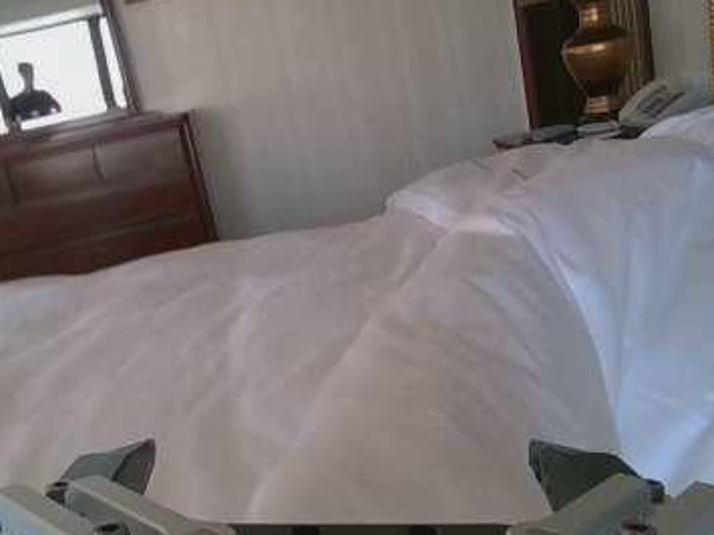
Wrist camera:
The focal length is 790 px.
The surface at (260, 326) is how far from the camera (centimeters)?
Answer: 107.3 centimeters.
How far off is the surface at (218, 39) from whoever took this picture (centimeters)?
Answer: 352.0 centimeters.
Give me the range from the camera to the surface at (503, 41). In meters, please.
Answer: 3.715 meters.
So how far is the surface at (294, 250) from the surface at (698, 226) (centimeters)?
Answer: 95.6 centimeters.
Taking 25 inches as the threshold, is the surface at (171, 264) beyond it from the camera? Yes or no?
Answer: Yes.
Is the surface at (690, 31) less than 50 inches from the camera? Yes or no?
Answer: No.
